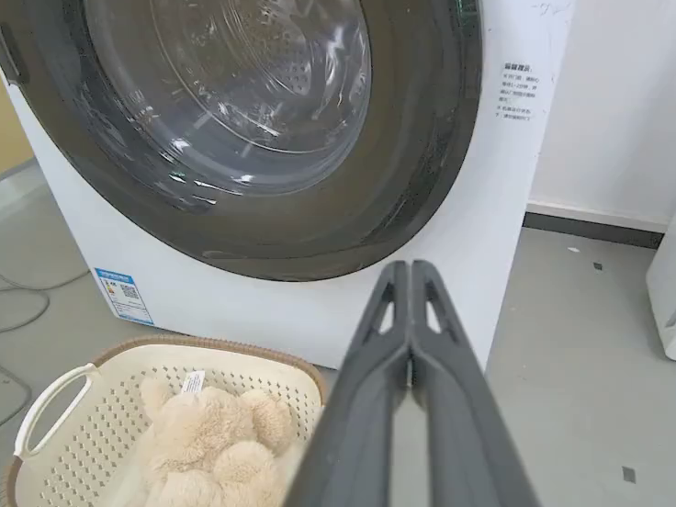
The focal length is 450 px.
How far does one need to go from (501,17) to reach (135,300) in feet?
2.166

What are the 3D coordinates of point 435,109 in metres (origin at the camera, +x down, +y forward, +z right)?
(-0.117, 0.359, 0.079)

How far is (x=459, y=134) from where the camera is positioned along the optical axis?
0.358m

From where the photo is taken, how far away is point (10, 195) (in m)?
1.197

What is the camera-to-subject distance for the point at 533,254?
93.0 centimetres

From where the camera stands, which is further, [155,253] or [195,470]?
[155,253]

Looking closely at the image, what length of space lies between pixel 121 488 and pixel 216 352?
205mm

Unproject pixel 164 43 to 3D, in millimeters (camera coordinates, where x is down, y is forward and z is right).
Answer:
(-227, 508, -185)

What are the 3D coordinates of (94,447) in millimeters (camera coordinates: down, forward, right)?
(232, 576, -289)

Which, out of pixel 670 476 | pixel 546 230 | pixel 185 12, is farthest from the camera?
pixel 546 230

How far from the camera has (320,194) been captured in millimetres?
479

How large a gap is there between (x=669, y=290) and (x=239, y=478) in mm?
715

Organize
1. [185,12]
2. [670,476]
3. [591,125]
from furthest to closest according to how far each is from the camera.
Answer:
[591,125] > [670,476] > [185,12]

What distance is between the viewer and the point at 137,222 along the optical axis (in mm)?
578

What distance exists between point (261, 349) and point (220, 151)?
245 mm

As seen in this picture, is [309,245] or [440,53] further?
[309,245]

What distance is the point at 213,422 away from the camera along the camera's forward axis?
1.754 ft

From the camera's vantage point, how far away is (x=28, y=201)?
3.985ft

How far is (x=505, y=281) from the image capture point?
1.575 ft

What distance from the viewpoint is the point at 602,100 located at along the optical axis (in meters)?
0.785

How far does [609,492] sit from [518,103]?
51.6cm

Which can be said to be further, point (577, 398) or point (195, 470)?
point (577, 398)

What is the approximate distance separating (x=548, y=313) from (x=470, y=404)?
819 millimetres
